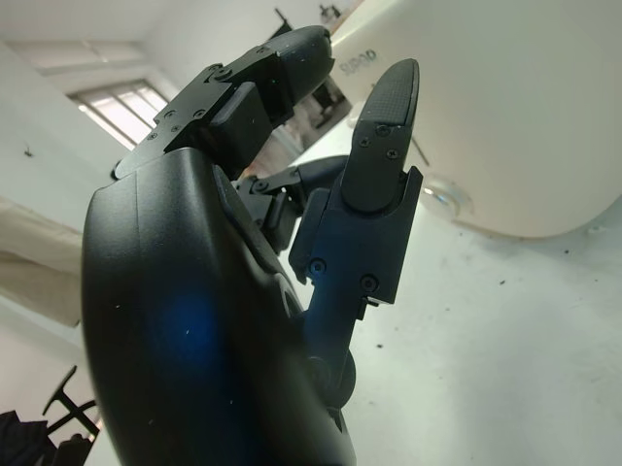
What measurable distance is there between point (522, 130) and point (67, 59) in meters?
4.421

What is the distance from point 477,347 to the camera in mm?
160

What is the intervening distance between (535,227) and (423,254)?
0.081 metres

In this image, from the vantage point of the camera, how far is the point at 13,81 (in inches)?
100.34

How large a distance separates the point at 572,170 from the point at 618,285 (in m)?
0.059

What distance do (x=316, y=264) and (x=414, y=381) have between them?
14.2cm

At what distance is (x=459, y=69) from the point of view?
0.124m

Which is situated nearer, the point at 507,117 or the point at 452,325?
the point at 507,117

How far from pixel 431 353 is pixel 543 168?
11.9cm

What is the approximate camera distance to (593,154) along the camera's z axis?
0.133 meters

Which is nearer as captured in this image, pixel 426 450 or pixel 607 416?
pixel 607 416

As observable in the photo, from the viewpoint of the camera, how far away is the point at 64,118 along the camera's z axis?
2819 mm

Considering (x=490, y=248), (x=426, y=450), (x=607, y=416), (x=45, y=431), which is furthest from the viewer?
(x=45, y=431)

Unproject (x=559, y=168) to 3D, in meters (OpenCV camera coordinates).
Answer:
(0.124, -0.028, 0.139)

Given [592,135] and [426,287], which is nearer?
[592,135]

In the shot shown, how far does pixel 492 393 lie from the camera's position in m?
0.141

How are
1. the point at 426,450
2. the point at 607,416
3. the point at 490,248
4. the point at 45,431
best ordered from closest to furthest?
the point at 607,416 < the point at 426,450 < the point at 490,248 < the point at 45,431

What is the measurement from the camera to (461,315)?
0.179 m

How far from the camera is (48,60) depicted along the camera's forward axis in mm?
2940

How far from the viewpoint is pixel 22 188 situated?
2.413m

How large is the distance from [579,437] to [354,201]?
136mm

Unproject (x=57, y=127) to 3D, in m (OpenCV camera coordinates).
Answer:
(-2.367, -0.942, 2.748)

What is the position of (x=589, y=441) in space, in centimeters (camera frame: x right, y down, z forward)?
(11.2, 8.4, 10.6)
